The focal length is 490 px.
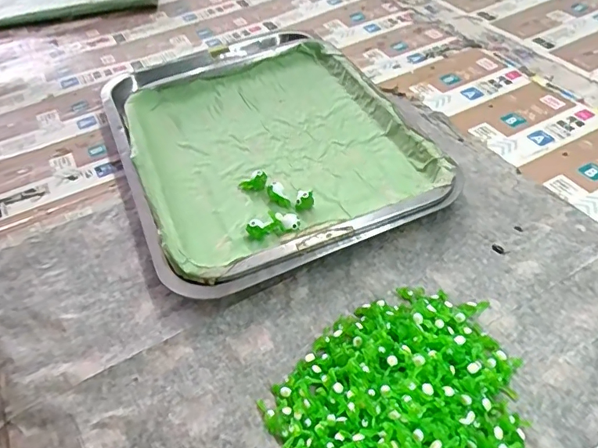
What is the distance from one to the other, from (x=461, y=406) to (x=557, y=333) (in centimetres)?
9.8

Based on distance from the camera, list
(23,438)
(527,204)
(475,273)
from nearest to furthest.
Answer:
(23,438) < (475,273) < (527,204)

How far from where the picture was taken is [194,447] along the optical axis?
0.977ft

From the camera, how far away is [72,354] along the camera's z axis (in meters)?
0.35

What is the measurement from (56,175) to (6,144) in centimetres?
9.1

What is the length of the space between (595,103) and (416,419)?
16.10 inches

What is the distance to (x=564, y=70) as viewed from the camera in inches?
21.81

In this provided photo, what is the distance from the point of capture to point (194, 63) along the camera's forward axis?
57.7 centimetres

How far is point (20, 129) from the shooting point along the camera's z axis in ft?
1.84

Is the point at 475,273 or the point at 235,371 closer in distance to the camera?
the point at 235,371

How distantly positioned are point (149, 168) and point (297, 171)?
0.429ft

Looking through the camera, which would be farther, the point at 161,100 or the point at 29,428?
the point at 161,100

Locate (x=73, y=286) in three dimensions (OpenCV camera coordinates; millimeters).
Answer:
(-177, 49, 387)

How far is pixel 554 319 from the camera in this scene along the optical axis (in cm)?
34.2

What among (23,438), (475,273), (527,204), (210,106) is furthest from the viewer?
(210,106)

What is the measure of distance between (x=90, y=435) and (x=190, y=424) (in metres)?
0.06

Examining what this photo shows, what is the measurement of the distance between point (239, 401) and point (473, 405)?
0.14 metres

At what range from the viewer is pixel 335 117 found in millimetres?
498

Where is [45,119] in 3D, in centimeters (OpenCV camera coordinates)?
(-28.9, -11.9, 56.2)

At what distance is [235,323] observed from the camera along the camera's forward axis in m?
0.36

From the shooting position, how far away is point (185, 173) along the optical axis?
0.45 meters

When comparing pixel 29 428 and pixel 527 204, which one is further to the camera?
pixel 527 204

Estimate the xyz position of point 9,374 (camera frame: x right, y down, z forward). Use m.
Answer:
(-0.198, 0.103, 0.337)
